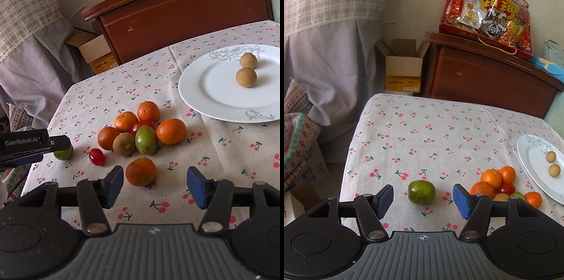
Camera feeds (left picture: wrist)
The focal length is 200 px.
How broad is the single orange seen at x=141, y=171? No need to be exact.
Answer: 3 cm
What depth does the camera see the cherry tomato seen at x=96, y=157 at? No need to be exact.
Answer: 23 cm
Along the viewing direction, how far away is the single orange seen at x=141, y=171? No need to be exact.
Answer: 18 cm
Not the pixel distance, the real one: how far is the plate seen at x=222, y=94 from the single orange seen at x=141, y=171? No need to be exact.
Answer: 15 cm
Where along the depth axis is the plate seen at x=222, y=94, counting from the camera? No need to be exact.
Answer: 24 cm
